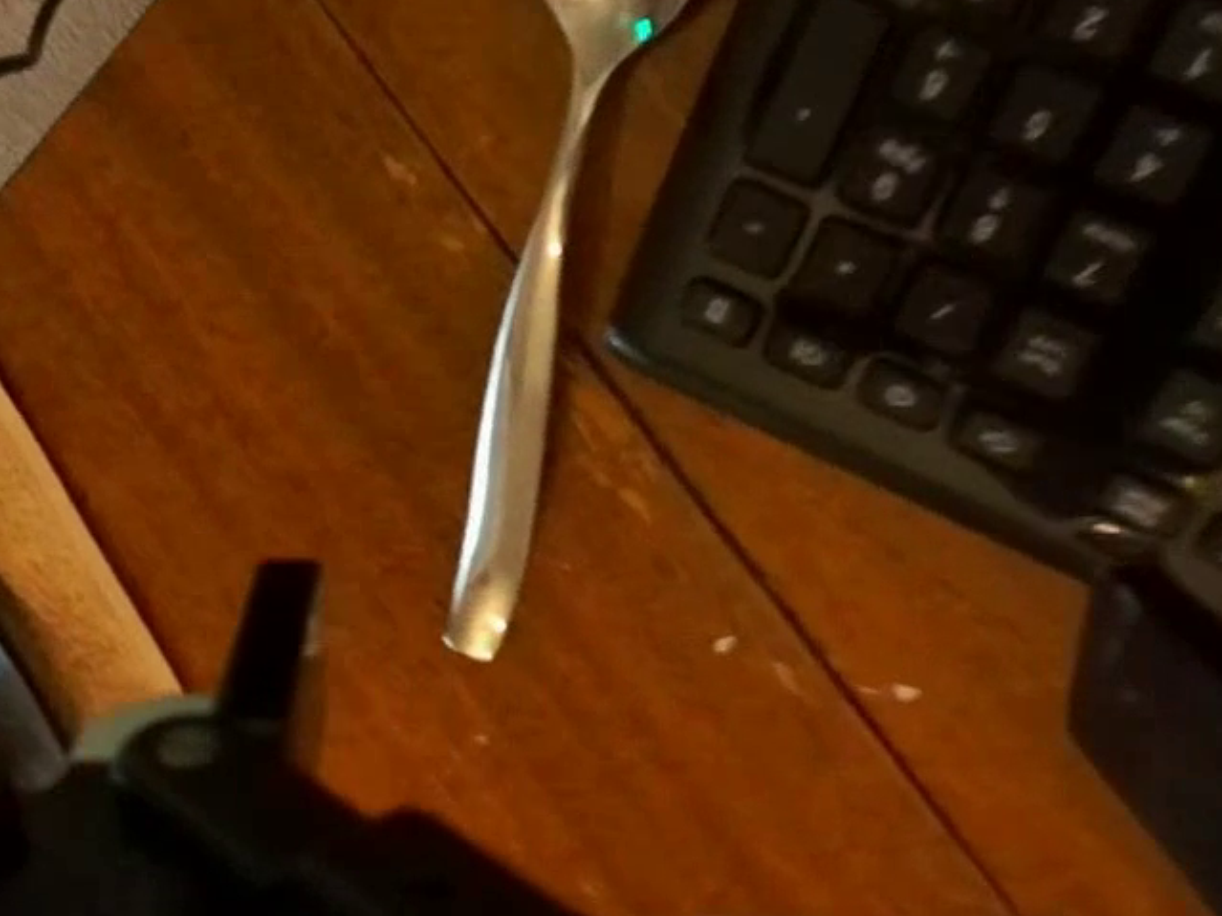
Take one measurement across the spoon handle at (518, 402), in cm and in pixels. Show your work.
Physical size ≈ 13.5 cm
Endpoints: (476, 658), (568, 101)
Size in the image = √((568 - 476)² + (658 - 101)²) = 565 px
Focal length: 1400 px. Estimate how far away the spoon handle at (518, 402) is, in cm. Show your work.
Distance from the camera = focal length × physical size / size in the image = 1400 × 13.5 / 565 = 33.5 cm
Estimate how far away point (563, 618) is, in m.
0.338
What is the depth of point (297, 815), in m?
0.105
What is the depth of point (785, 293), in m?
0.270
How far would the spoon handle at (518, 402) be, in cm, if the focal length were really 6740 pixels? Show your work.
Distance from the camera = focal length × physical size / size in the image = 6740 × 13.5 / 565 = 161.0 cm
